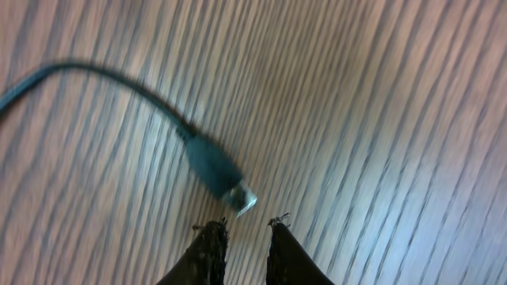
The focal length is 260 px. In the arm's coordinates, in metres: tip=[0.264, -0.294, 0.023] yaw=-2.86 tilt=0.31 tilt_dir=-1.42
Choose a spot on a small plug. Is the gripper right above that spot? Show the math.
Small plug: pixel (214, 166)
Spot straight below the gripper: (248, 205)
Offset right in the image ~ -0.015 m
Offset up in the image ~ 0.020 m
Image right, in the arm's axes = (cos(yaw), sin(yaw)) = (cos(-2.86), sin(-2.86)) = (-0.961, -0.278)
Image up, in the arm's axes = (-sin(yaw), cos(yaw)) = (0.278, -0.961)
Move = offset right * image right + offset up * image up = -0.015 * (-0.961, -0.278) + 0.020 * (0.278, -0.961) = (0.020, -0.015) m
New position = tip + move = (0.264, -0.294) + (0.020, -0.015) = (0.284, -0.309) m
Distance to move = sqrt(0.020**2 + (-0.015)**2) = 0.025 m
Lined up (within 0.02 m)? 0.025 >= 0.02, so no
